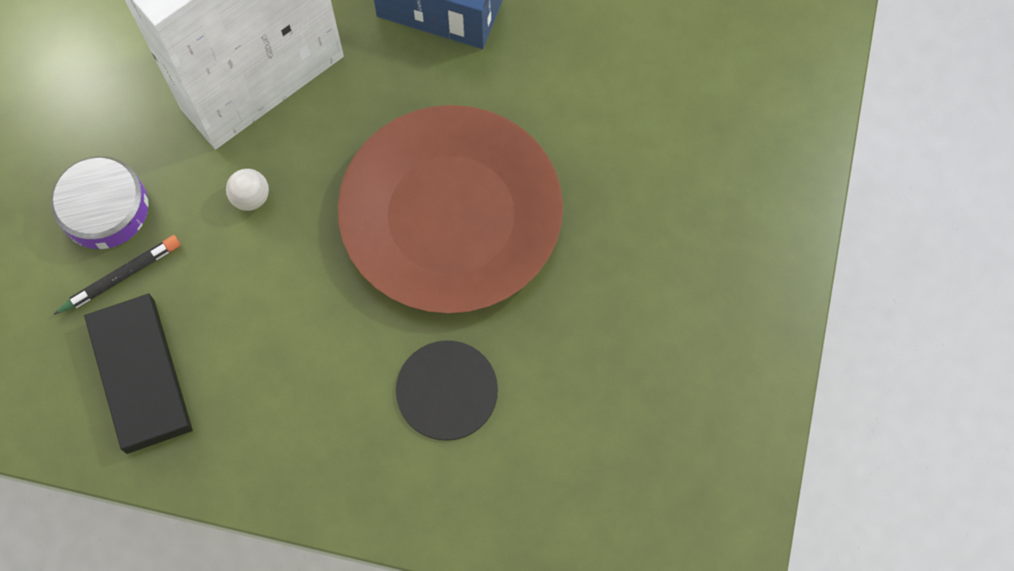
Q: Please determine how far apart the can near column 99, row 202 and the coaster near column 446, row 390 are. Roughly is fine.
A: 0.4 m
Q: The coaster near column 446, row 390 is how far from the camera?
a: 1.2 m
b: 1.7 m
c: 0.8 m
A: a
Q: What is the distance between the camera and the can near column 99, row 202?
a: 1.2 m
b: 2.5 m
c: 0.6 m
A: a
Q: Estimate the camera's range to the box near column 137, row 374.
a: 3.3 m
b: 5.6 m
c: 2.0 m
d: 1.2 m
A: d
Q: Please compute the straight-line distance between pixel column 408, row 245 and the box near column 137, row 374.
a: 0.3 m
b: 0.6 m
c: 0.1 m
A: a
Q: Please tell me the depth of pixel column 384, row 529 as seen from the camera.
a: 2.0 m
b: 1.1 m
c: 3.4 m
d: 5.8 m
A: b
